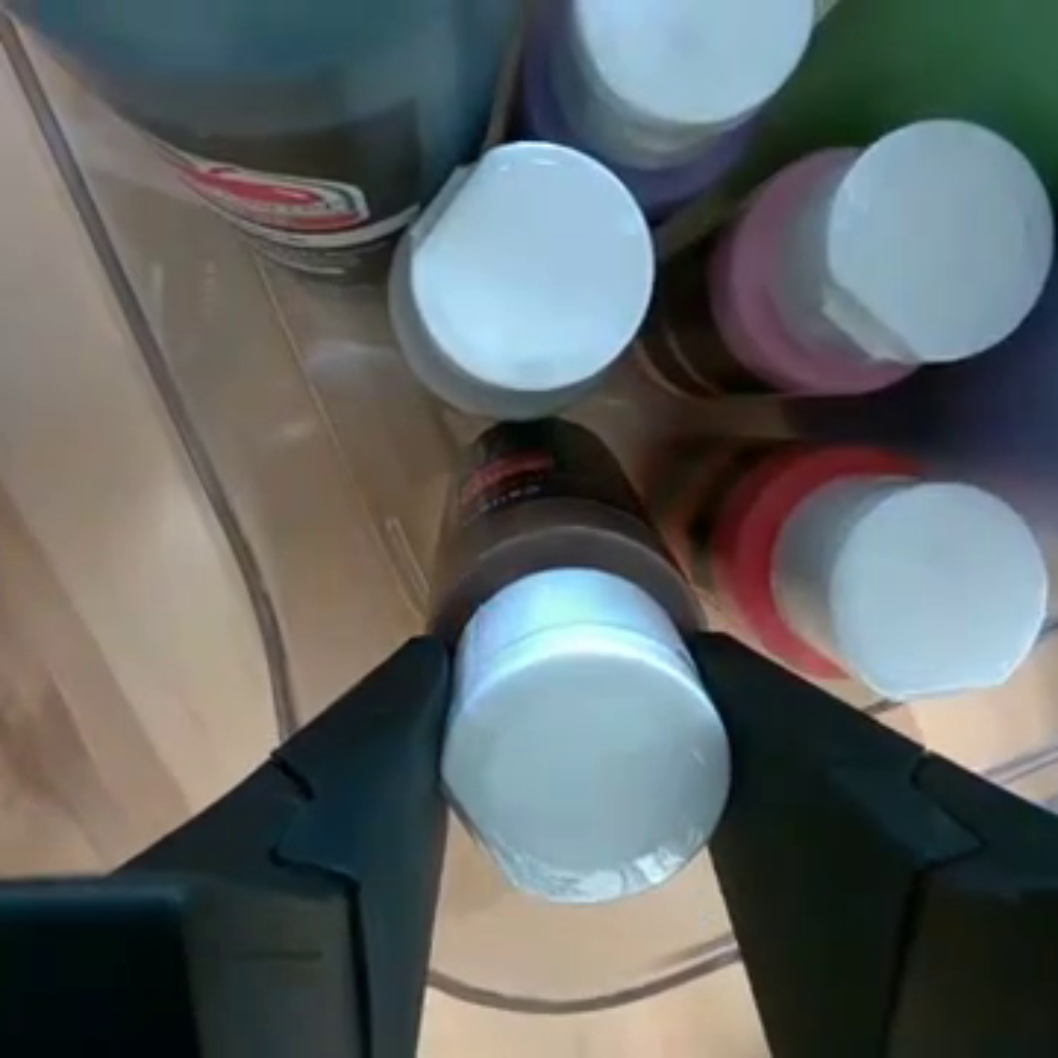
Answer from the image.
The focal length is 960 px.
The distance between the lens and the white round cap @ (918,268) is 11.0 cm.
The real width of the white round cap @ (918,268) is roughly 2.8 cm.
